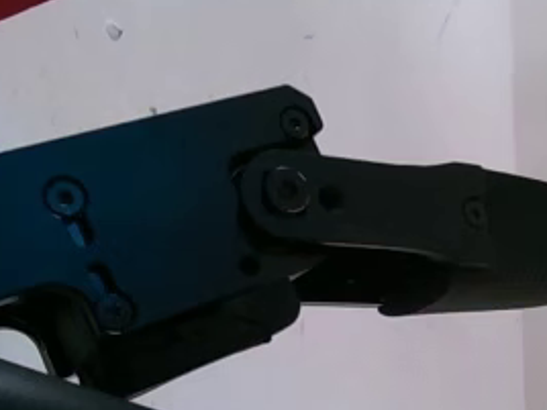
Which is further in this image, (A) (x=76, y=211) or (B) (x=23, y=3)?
(B) (x=23, y=3)

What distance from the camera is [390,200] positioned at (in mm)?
97

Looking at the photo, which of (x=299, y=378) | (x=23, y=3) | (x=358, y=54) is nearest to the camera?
(x=23, y=3)

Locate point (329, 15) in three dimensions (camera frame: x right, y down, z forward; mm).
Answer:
(26, -83, 366)

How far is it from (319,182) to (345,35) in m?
0.294

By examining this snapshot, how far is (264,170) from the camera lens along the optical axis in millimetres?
92

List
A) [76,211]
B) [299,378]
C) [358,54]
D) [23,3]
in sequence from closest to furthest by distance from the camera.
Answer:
[76,211], [23,3], [299,378], [358,54]

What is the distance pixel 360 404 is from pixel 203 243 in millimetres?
250

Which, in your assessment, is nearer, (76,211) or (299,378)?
(76,211)

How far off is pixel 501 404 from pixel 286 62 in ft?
0.863

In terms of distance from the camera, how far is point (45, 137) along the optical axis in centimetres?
21.0

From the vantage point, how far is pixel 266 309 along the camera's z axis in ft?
0.301

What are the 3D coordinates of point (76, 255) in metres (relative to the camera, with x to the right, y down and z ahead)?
(-0.020, 0.005, 0.082)

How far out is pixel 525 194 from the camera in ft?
0.349

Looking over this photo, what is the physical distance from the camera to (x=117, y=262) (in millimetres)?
84

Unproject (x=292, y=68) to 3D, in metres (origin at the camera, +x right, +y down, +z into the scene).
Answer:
(0.008, -0.053, 0.328)

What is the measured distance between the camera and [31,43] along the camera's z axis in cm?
21.3

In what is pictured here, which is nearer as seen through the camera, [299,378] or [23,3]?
[23,3]

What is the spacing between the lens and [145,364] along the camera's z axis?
3.38 inches

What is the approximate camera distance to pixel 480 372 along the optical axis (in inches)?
17.59

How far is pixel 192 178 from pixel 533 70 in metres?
0.800

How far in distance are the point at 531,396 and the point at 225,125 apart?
0.631 meters

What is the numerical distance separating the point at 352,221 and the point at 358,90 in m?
0.290
